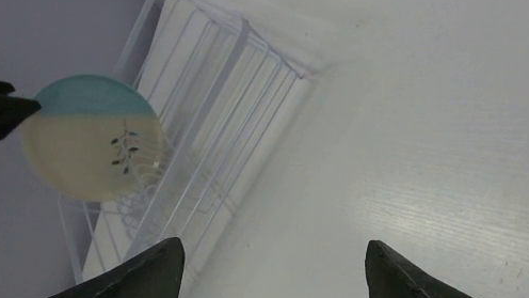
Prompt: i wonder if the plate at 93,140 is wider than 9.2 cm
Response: Yes

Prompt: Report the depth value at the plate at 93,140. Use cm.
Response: The depth is 64.8 cm.

